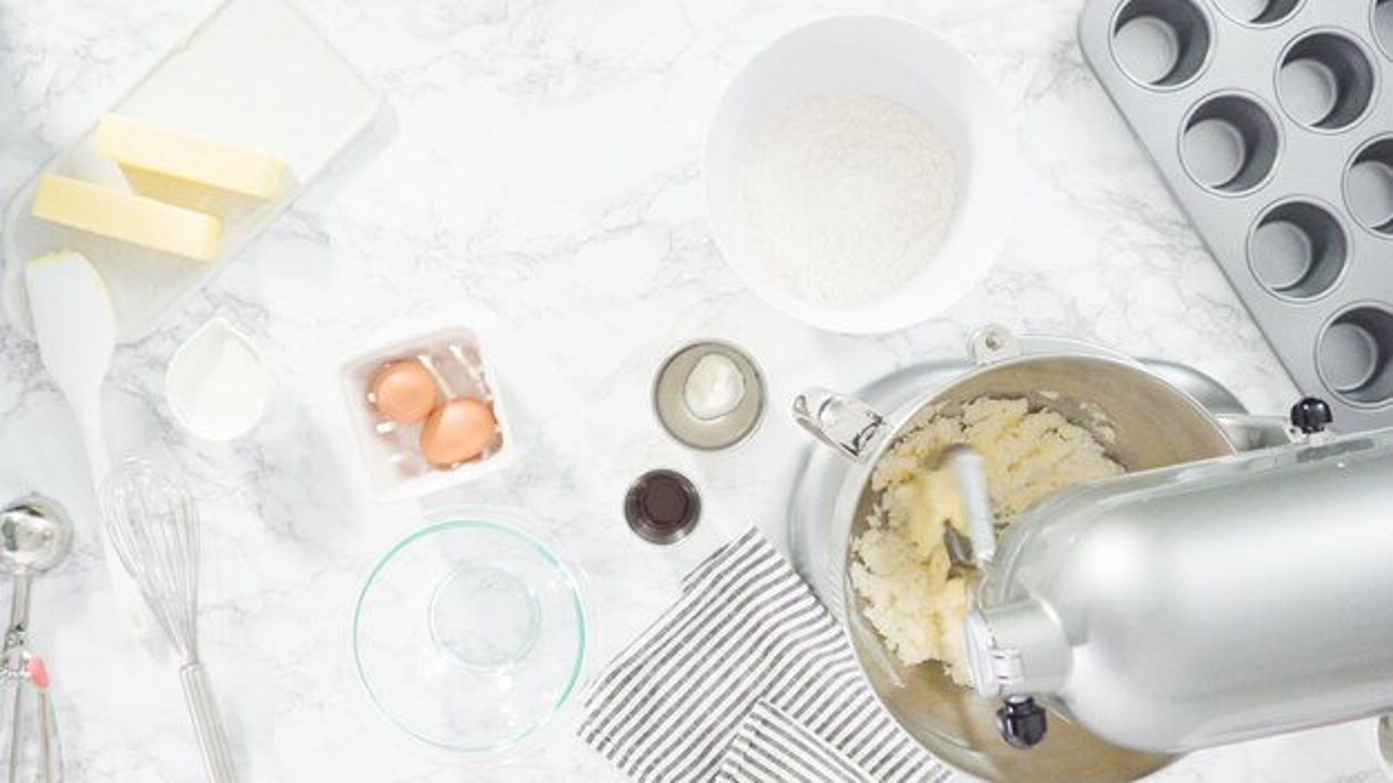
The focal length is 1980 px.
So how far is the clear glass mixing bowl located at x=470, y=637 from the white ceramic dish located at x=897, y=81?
0.45m
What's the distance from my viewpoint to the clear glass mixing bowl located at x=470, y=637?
1.30m
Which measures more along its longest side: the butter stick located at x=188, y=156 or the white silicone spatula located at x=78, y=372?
the white silicone spatula
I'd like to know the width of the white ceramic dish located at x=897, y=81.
0.19m
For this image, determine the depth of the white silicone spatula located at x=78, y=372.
1.25m
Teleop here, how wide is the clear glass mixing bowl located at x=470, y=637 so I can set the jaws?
0.15m
